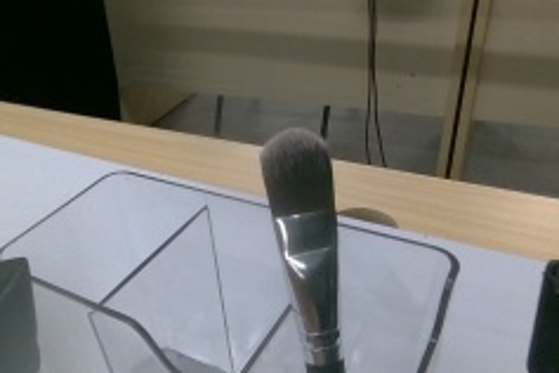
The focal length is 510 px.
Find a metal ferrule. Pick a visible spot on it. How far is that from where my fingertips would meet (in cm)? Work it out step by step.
Where the fingertips would meet: pixel (275, 271), depth ≈ 11.2 cm
Metal ferrule: pixel (307, 230), depth ≈ 15.2 cm
Ahead = object depth - fingertip depth = 15.2 - 11.2 = 4.0 cm
Right of the fingertips ≈ 1.3 cm
Down from the fingertips ≈ -1.0 cm
Total distance = √(ahead² + right² + down²) = √(4.0² + 1.3² + (-1.0)²) = 4.3 cm
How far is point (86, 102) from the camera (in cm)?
132.0
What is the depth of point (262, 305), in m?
0.20
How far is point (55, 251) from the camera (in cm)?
17.6
